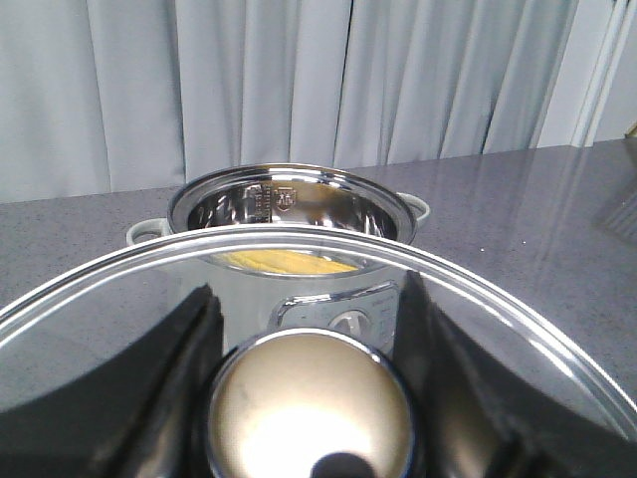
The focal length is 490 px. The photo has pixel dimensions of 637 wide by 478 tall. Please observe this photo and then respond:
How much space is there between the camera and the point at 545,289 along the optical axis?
62.4 centimetres

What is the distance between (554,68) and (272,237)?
1.099 m

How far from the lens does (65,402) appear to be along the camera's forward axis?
0.236ft

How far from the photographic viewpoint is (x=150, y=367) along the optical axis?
83 mm

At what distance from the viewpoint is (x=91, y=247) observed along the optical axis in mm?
632

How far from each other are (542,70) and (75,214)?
972mm

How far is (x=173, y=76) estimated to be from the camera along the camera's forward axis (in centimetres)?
74.3

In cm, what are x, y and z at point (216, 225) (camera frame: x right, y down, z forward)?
(-10.6, 0.9, 50.3)

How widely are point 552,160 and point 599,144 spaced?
243mm

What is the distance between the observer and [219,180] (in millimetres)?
524

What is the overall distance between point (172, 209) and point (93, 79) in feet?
1.182

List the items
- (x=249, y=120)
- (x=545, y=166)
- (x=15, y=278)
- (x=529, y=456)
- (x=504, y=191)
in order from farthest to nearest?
(x=545, y=166) > (x=504, y=191) > (x=249, y=120) > (x=15, y=278) > (x=529, y=456)

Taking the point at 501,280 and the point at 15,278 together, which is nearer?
the point at 15,278

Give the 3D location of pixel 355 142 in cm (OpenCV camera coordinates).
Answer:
(7.1, -14.4, 95.0)

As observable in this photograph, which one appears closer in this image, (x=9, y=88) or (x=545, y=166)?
(x=9, y=88)

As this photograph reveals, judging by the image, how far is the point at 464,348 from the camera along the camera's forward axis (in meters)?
0.097

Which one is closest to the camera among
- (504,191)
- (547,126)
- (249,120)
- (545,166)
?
(249,120)

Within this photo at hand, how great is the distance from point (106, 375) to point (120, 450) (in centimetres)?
1.8

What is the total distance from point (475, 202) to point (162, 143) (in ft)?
1.758

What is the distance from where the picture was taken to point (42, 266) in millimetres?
586

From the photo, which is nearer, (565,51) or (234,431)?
(234,431)

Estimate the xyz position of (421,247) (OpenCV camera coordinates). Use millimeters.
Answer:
(147, 44, 700)

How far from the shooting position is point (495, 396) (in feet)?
0.266
